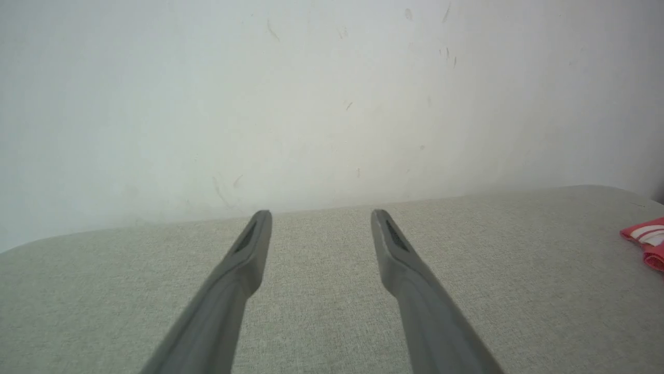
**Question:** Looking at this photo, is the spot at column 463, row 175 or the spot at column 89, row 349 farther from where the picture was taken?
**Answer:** the spot at column 463, row 175

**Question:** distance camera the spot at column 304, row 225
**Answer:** 13.4 in

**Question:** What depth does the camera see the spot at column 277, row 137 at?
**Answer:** 17.3 in

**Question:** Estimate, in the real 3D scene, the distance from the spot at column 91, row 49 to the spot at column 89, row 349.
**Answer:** 14.5 in

